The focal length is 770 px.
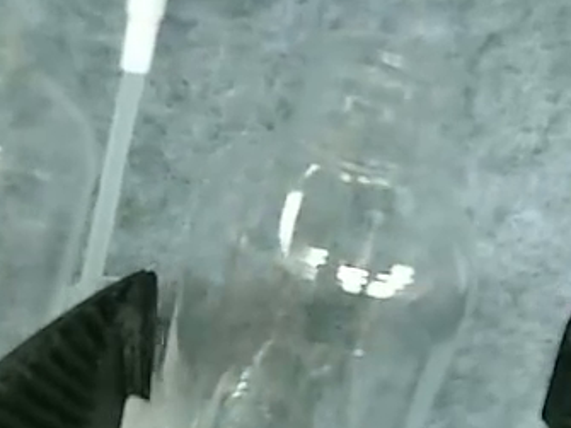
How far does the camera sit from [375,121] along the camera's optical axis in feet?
0.41

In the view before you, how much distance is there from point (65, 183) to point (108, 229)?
1.1 cm

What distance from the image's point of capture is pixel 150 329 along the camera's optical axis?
117 millimetres

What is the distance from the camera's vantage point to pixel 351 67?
120mm

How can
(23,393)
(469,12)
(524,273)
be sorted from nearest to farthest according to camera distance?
(23,393) < (469,12) < (524,273)

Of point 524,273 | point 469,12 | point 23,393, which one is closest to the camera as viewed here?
point 23,393

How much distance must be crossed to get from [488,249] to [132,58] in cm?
7.1

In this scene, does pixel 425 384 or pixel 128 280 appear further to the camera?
pixel 425 384

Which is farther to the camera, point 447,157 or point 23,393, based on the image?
point 447,157

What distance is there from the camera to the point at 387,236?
13.7 cm

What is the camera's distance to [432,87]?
122 millimetres

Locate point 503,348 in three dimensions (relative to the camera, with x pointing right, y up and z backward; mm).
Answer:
(41, -25, -153)

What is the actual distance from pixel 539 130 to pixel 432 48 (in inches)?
0.92

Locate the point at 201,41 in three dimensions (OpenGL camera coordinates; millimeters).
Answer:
(-13, 26, -116)

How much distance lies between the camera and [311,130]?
0.12 meters

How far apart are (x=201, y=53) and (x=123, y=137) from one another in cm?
2.0

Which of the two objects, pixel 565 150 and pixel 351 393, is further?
pixel 351 393

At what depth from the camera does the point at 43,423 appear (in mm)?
94

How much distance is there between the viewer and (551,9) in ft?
0.38

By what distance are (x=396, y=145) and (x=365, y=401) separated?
58 mm

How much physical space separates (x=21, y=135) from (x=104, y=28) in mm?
24

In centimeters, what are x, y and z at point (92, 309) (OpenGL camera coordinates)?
(-2.8, -1.4, -11.0)

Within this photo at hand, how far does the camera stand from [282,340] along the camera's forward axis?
147 millimetres
